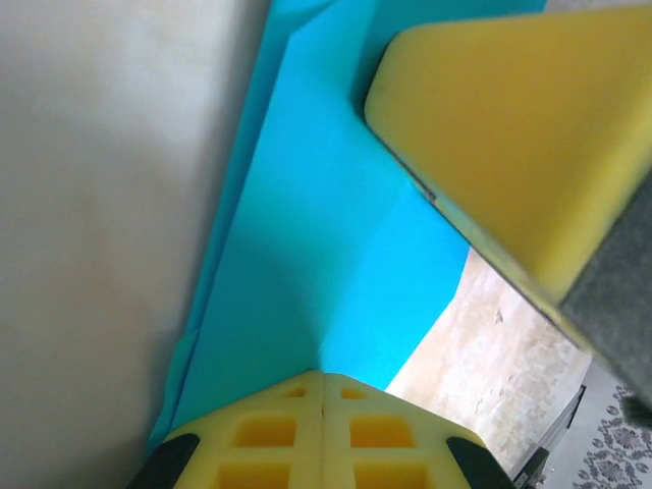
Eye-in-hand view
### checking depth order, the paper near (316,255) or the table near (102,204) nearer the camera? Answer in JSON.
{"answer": "table"}

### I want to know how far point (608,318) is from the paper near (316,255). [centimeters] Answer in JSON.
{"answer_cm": 4.7}

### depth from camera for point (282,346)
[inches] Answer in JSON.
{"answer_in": 3.2}

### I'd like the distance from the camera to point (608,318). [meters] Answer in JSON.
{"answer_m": 0.049}

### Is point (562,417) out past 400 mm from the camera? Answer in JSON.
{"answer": true}

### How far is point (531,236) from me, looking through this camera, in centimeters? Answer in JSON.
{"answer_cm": 4.8}

